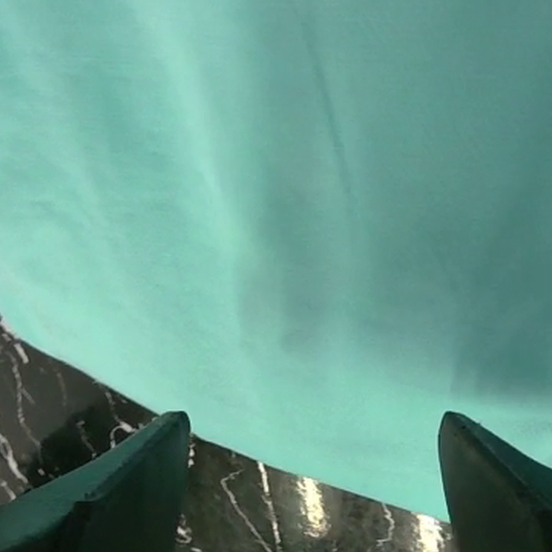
Q1. Along the approach axis only, how far from the fingertips to the teal cloth seen at column 321, row 213? Tell me briefly.
A1. 44 millimeters in the pointing direction.

